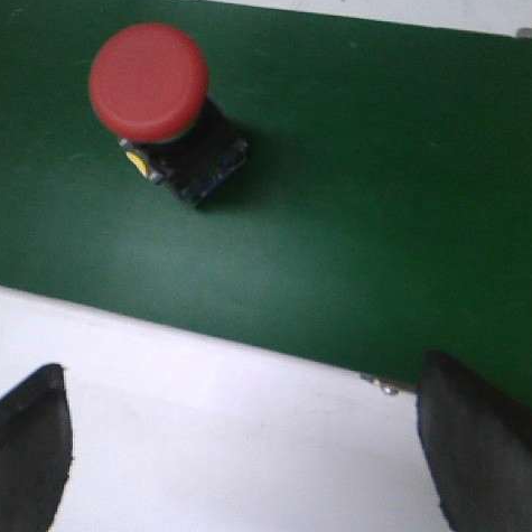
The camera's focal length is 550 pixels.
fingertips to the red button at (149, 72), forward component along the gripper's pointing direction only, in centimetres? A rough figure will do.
Around 7cm.
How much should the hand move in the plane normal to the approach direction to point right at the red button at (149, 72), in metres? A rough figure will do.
Left 0.03m, up 0.06m.
